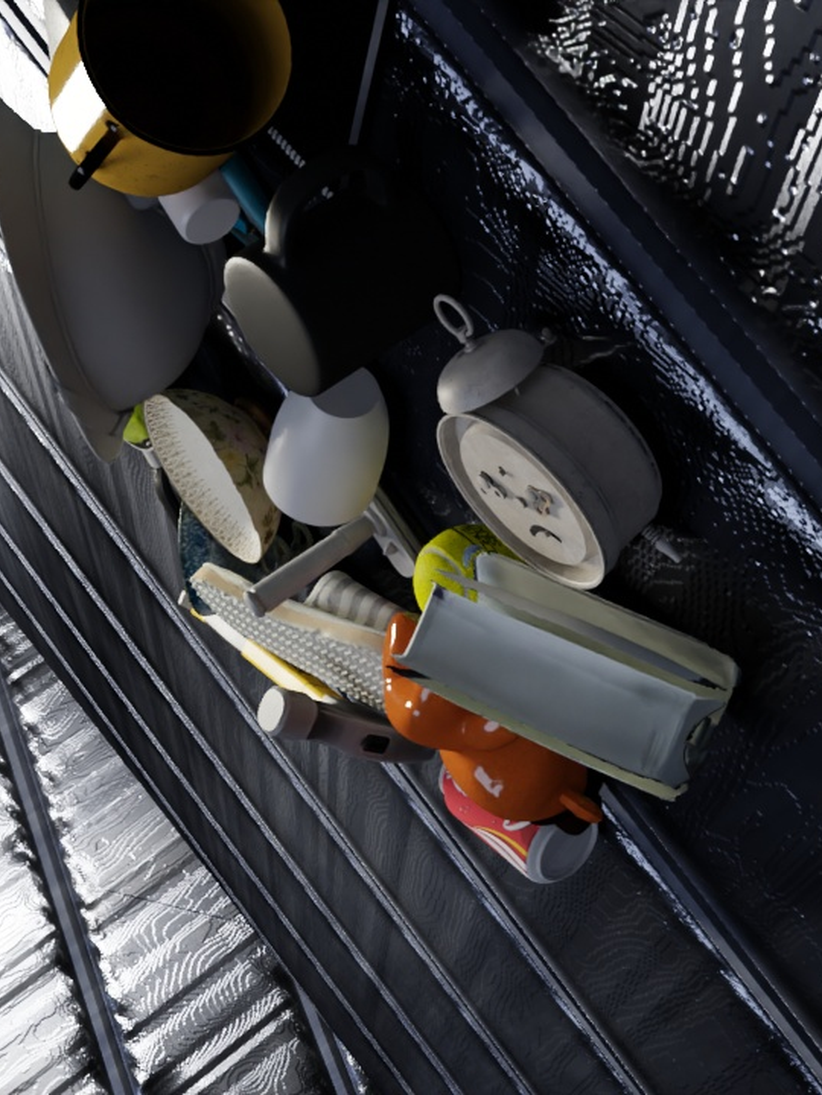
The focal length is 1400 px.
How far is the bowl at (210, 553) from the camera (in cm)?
113.2
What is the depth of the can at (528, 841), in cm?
94.9
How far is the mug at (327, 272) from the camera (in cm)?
66.9
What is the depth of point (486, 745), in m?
0.803
